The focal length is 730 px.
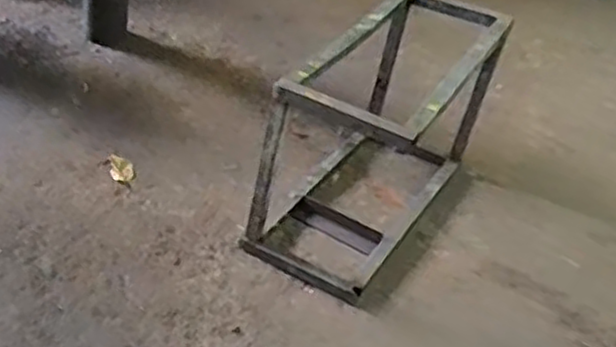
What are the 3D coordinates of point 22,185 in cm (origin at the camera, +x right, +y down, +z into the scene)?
(-53.4, 2.1, 130.7)

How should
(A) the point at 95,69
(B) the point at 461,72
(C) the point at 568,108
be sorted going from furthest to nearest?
(C) the point at 568,108 > (A) the point at 95,69 > (B) the point at 461,72

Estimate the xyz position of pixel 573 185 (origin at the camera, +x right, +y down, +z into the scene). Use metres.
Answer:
(0.553, 0.029, 1.711)

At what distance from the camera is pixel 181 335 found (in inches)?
45.51

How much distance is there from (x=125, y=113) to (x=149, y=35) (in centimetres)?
43.5

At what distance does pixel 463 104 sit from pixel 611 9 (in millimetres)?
1128

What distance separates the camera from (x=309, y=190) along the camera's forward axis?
149.2 cm

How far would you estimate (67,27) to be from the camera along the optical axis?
1.862 m

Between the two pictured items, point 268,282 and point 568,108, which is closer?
point 268,282

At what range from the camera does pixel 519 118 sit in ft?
6.410

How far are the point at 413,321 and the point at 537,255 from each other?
0.331 meters

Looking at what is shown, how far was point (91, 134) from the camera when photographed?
4.818ft

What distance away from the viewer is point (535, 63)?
2.185 meters

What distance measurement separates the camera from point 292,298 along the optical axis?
1.271 metres

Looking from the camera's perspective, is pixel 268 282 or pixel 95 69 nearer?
pixel 268 282

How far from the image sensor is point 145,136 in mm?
1495

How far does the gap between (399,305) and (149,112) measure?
2.134 feet

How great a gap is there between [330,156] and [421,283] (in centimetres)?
38.0

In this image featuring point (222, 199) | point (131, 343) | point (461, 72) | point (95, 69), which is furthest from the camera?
point (95, 69)

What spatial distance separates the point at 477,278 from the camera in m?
1.398

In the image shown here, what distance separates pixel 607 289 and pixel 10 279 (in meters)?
1.061

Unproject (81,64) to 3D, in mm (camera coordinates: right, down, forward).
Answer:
(-561, -272, 1761)

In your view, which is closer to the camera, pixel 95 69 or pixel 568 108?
pixel 95 69
